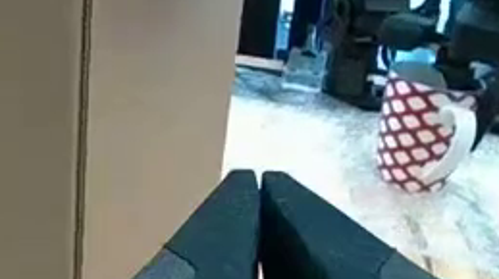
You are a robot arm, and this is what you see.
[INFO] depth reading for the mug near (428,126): 21.5in
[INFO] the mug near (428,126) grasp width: 3.1in
